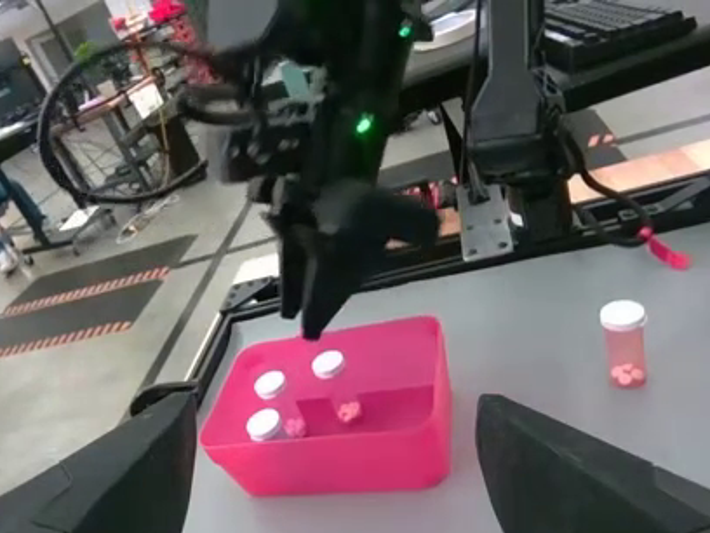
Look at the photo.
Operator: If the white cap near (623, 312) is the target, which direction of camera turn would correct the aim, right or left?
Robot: right
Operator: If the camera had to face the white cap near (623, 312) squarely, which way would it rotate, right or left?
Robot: right
